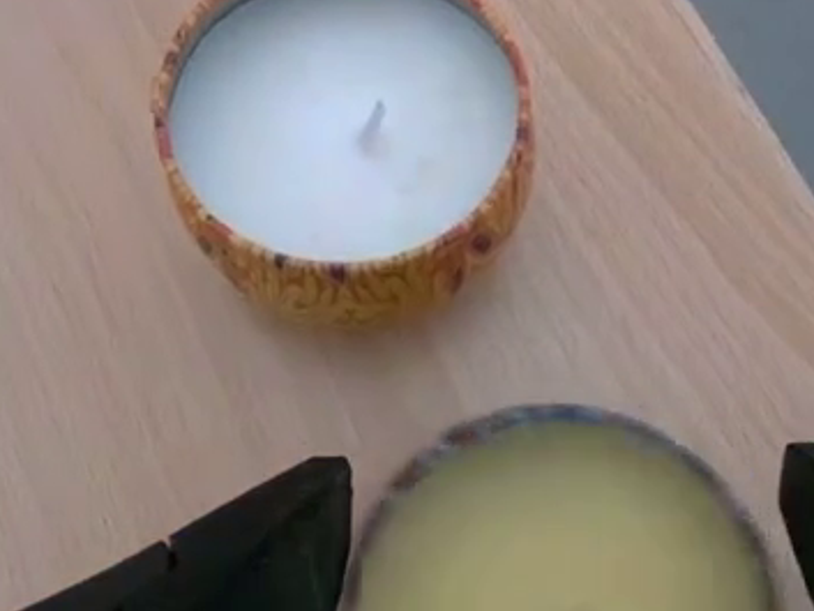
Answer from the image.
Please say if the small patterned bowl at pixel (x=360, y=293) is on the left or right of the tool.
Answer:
For the small patterned bowl at pixel (x=360, y=293), it's left.
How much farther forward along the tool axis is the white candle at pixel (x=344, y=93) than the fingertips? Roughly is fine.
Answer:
Roughly 3 cm ahead of the tips.
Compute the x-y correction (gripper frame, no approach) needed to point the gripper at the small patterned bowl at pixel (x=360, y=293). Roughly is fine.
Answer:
The in-plane displacement from the gripper axis to the small patterned bowl at pixel (x=360, y=293) amounts to 3 cm to the left and 2 cm up.
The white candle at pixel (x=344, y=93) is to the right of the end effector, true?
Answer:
no
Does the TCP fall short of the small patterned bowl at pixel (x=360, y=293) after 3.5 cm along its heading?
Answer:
no
